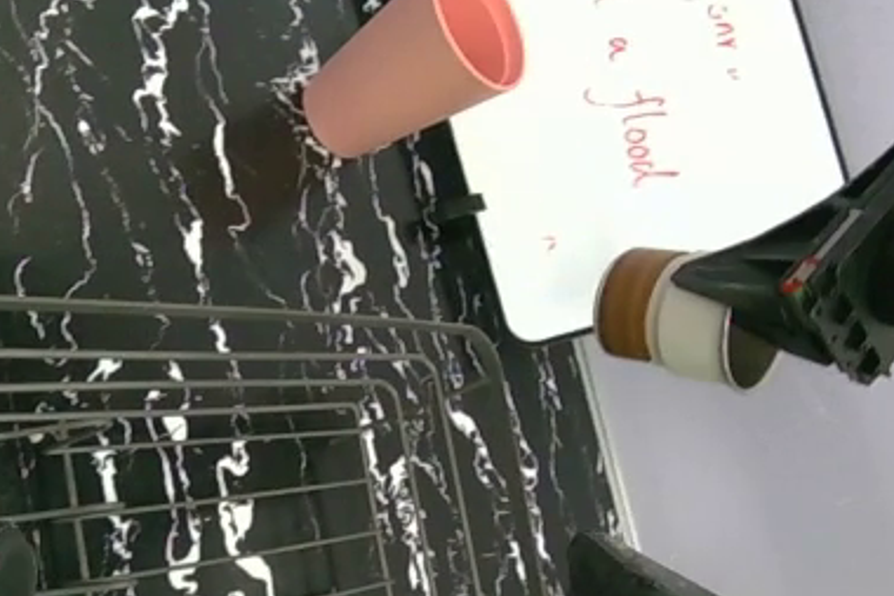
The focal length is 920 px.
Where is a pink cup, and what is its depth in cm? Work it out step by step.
Pixel: (441, 48)
Edge pixels: (370, 19), (454, 115)
Span in the image = sqrt((454 - 370)^2 + (115 - 19)^2) = 128 px
True span ≈ 7.7 cm
Distance from the camera = focal length * true span / span in the image = 920 * 7.7 / 128 = 55.3 cm
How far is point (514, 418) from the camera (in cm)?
69.7
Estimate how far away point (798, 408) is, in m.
0.756
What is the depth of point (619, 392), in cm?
86.5
